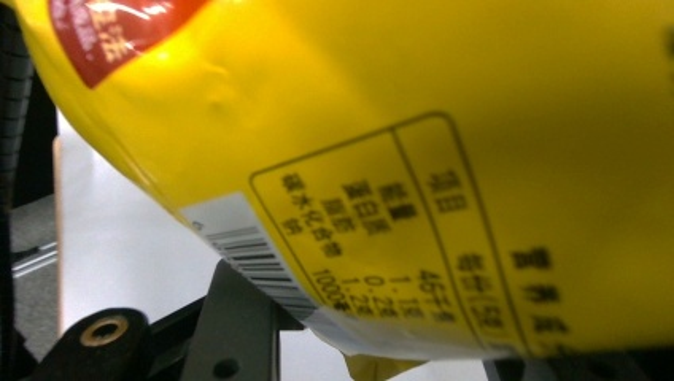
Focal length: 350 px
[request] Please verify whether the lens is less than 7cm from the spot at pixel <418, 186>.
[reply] yes
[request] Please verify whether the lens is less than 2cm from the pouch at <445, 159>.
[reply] no
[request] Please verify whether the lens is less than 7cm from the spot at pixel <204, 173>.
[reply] yes
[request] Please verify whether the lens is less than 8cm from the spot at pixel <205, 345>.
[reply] yes
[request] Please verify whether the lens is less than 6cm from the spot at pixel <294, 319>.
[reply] no
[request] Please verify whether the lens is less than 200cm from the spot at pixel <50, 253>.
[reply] yes
